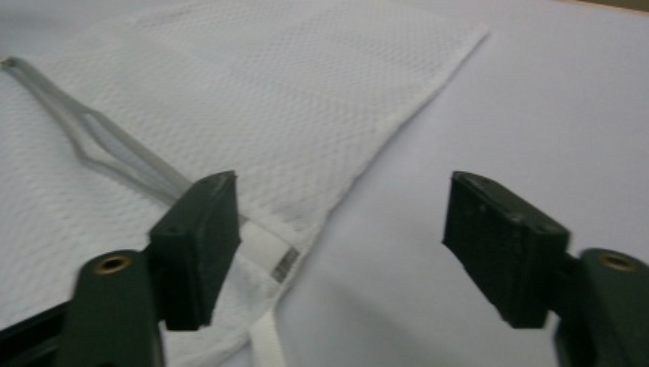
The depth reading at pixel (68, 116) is 237 millimeters.
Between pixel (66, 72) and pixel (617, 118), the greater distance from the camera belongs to pixel (66, 72).
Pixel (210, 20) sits 349 millimeters from the camera.
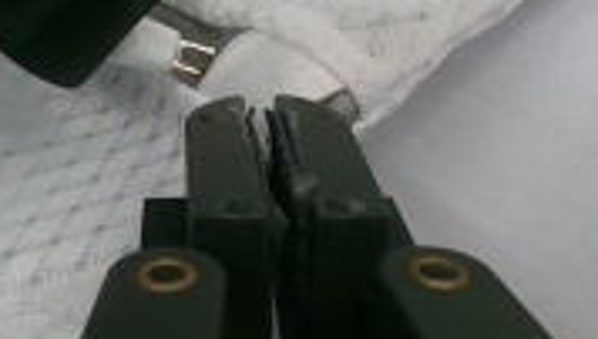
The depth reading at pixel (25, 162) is 131 millimeters.
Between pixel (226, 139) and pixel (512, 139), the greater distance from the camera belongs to pixel (512, 139).
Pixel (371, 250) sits 76 millimeters from the camera.
